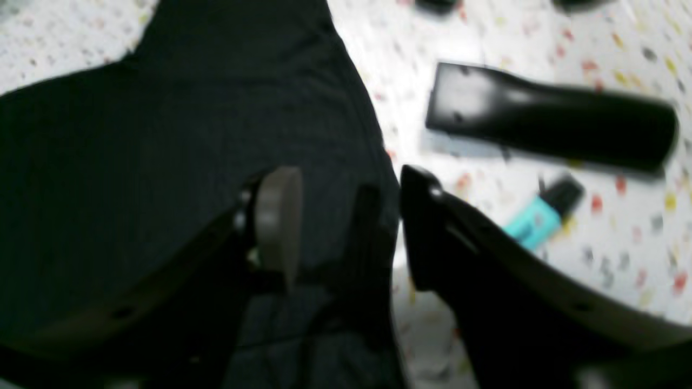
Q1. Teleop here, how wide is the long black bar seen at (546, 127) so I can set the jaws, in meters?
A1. 0.051 m.

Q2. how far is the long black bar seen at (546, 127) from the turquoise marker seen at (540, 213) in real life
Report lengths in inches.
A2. 2.6 in.

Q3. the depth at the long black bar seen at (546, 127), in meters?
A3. 0.224 m.

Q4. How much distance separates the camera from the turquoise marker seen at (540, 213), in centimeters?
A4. 22.0 cm.

